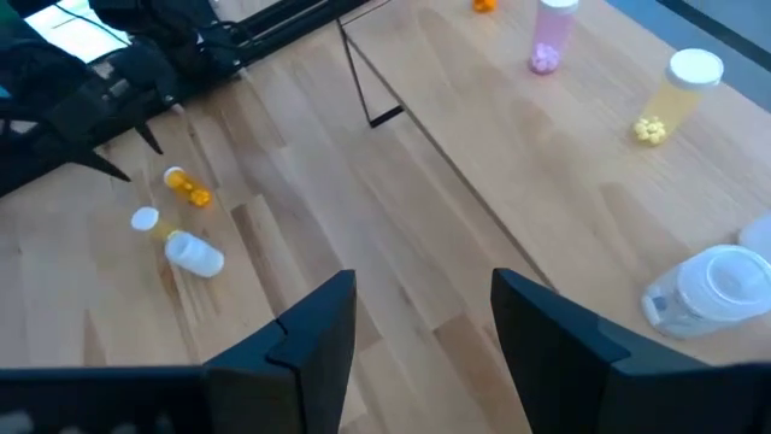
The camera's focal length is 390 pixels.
If this photo were flipped left-to-right, on which side would the pink bottle at <545, 40> appear, left or right?
Left.
After mirroring the image top-to-bottom, on which side of the gripper, left or right, would the white cap at <694, 70> sit?
Right.
Rotating the image by a full turn, which half holds the pink bottle at <545, 40>, right or left?
Right.
